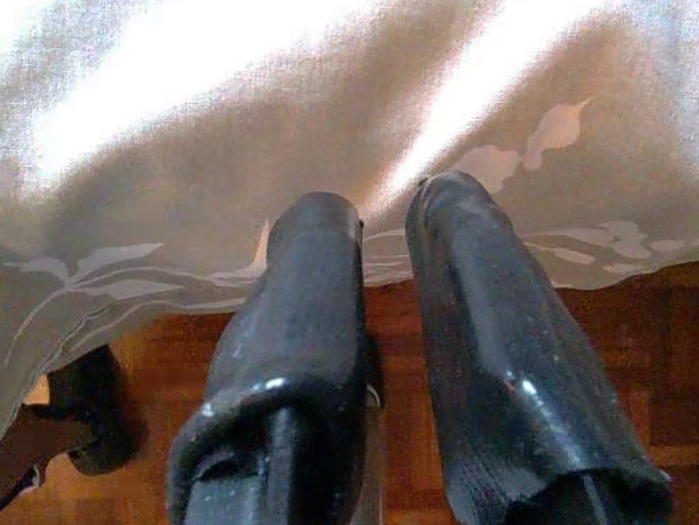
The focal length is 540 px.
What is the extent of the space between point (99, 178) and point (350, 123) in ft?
0.21

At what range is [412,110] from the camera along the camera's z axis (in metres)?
0.12

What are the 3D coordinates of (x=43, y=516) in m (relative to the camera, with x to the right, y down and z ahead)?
(-0.422, 0.351, 0.745)

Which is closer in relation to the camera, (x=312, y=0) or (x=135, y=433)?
(x=312, y=0)

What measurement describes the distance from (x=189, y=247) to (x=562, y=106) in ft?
0.38

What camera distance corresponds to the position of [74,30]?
0.12m

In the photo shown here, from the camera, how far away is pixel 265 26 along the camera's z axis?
0.380ft

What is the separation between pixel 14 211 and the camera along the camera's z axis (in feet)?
0.46

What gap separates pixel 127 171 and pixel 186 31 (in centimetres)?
4.1

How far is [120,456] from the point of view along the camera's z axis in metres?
0.71

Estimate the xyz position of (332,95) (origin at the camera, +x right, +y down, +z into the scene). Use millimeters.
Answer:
(-4, -38, 123)

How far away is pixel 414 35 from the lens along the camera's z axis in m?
0.12

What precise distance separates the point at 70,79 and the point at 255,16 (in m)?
0.04

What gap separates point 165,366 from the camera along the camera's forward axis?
0.70 meters

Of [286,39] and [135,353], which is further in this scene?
[135,353]

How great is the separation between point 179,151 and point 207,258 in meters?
0.05

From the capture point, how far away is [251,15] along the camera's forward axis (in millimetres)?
115

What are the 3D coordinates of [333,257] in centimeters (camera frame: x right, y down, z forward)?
(-0.2, -0.1, 6.9)

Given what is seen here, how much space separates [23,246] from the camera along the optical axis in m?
0.16
